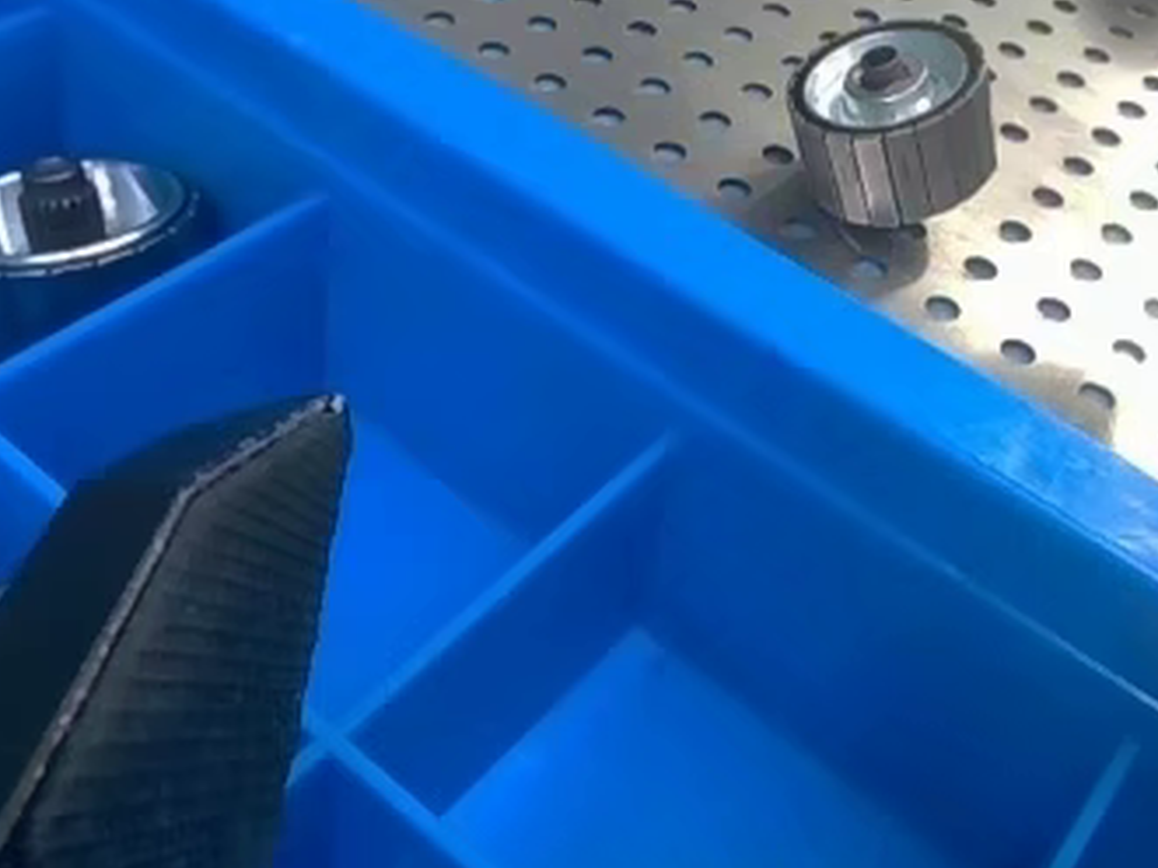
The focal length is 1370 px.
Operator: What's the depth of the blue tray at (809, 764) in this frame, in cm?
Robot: 16.8
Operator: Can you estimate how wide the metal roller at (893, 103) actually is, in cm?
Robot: 3.4
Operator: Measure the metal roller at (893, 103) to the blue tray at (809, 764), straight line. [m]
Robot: 0.123
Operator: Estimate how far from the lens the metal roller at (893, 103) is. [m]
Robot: 0.244
